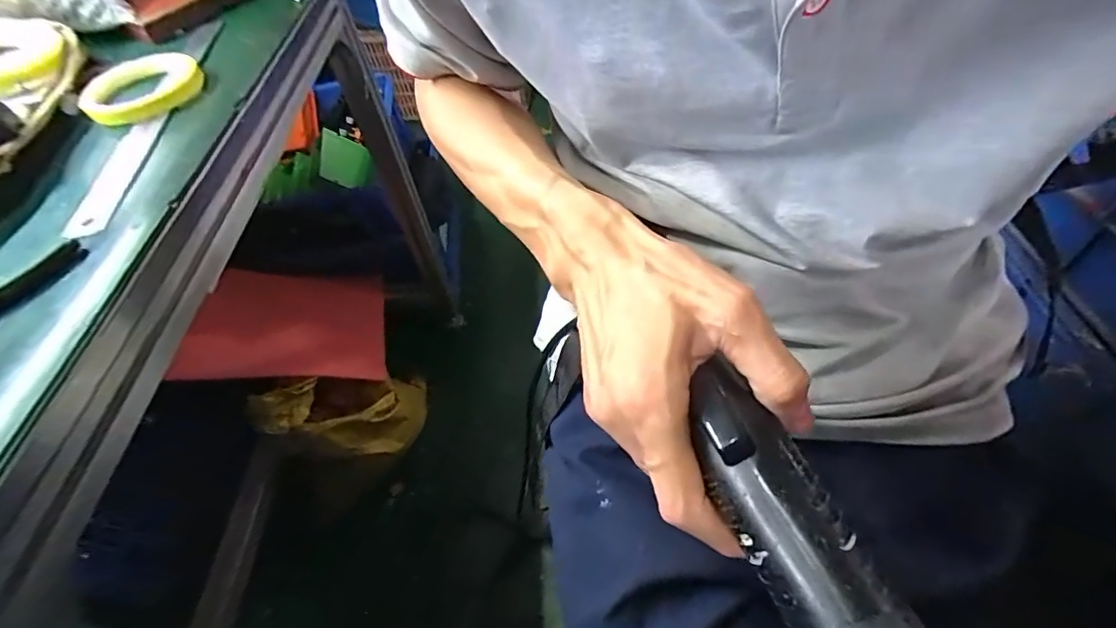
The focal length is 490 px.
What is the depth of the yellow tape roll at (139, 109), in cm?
42.6
